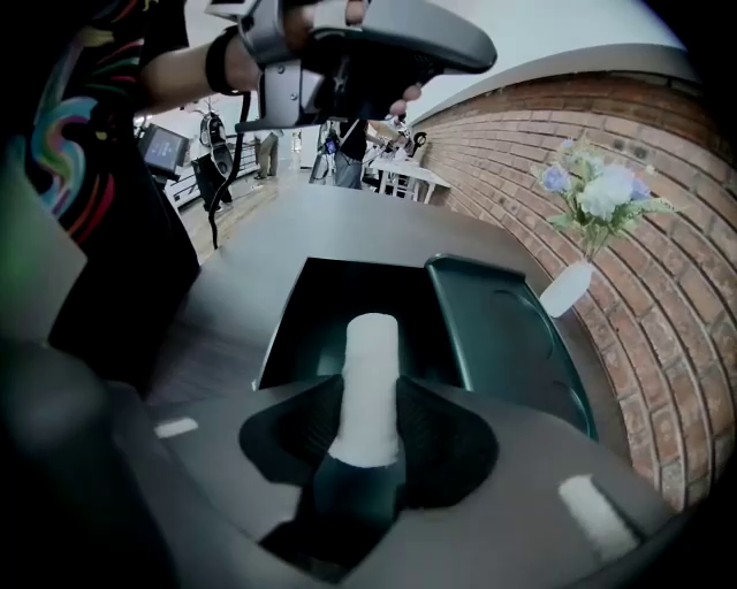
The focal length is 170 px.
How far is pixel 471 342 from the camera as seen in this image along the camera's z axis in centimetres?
11.4

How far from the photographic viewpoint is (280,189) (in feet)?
8.254

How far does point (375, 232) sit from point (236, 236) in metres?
0.281

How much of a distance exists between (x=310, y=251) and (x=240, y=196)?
3.087 metres

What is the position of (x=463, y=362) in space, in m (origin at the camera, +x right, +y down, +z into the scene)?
(0.062, 0.048, 0.102)

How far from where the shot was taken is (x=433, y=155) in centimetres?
147.6

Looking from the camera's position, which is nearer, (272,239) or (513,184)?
(272,239)

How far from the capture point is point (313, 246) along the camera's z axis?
29.1cm

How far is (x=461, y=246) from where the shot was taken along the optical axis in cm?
37.4

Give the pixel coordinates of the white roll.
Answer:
(371, 339)

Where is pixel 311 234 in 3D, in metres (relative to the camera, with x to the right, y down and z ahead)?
(-0.113, -0.109, 0.318)

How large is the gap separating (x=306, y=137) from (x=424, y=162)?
3.540m

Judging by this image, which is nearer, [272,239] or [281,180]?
[272,239]

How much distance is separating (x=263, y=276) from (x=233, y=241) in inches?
5.31

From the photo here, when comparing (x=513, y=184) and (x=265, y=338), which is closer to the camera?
(x=265, y=338)

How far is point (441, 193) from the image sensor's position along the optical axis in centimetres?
122.6

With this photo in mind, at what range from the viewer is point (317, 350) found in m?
0.179

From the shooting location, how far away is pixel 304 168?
12.448ft
